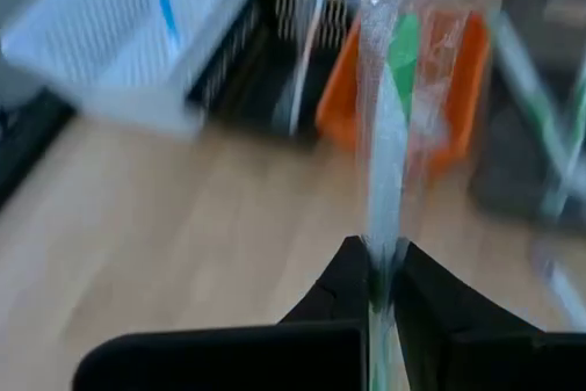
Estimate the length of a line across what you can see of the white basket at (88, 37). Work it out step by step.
True size: about 15.1 cm
Opposite edges: (24, 9), (211, 53)
Size in pixels = sqrt((211 - 24)^2 + (53 - 9)^2) = 192 px
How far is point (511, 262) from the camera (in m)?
0.283
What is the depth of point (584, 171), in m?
0.279
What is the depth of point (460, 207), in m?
0.305
